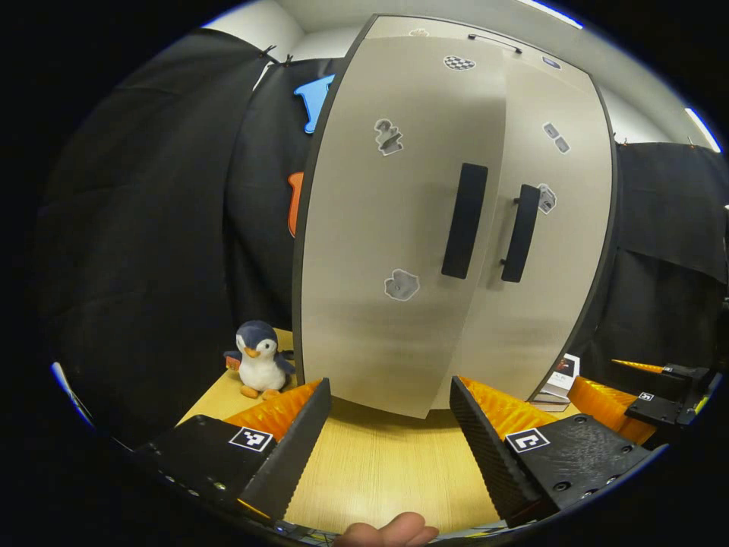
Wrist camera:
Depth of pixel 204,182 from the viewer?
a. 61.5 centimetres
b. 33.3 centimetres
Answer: a
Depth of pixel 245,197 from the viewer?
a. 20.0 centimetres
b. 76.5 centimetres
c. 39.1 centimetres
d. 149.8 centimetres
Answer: b
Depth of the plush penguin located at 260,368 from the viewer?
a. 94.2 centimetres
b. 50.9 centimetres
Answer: b
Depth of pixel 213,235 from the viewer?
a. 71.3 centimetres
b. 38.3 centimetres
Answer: a
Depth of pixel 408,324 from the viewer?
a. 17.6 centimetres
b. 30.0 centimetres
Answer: b
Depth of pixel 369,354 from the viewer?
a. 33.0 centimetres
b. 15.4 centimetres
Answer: a
